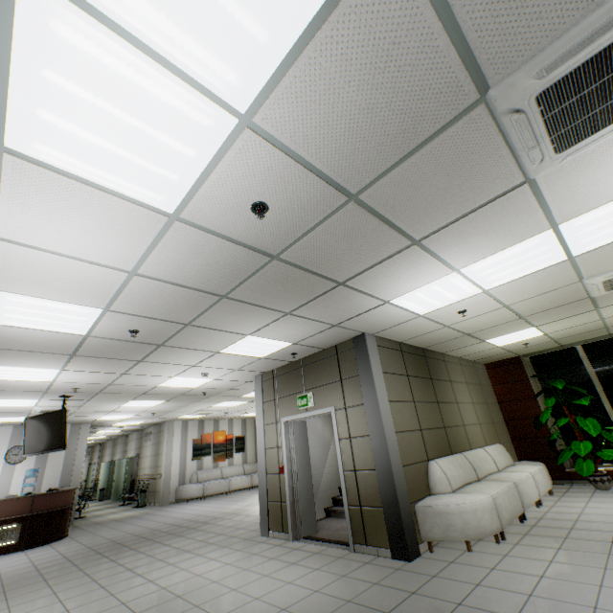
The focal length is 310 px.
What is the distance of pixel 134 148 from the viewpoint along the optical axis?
185cm

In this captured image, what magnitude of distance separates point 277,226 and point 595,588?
462 cm

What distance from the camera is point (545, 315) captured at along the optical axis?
226 inches

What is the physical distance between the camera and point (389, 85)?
1.68m

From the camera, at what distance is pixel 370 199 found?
8.07 feet

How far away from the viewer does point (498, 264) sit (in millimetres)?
3701

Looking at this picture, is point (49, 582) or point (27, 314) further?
point (49, 582)

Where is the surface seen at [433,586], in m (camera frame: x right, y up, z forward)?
(1.41, -3.11, 3.40)

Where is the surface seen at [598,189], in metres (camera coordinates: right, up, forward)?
(2.51, 1.01, 2.64)

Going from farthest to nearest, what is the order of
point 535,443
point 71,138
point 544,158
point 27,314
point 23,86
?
point 535,443
point 27,314
point 544,158
point 71,138
point 23,86

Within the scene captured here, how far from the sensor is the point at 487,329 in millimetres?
6117

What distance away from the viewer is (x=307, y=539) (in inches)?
223

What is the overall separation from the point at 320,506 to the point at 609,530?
5.20 meters

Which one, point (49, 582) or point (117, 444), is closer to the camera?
point (49, 582)

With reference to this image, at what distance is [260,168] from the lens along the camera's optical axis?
2070mm

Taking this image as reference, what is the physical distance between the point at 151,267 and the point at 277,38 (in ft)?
7.36

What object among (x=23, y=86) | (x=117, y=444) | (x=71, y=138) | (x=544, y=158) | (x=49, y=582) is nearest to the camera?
(x=23, y=86)

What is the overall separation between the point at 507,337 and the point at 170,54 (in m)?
7.75

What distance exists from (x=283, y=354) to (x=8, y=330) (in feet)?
13.5

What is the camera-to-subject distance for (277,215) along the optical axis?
8.25 ft

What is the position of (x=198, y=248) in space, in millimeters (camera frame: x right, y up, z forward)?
(-981, 527, 2789)

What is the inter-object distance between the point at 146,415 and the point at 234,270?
10940 millimetres

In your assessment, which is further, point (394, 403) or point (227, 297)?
point (394, 403)
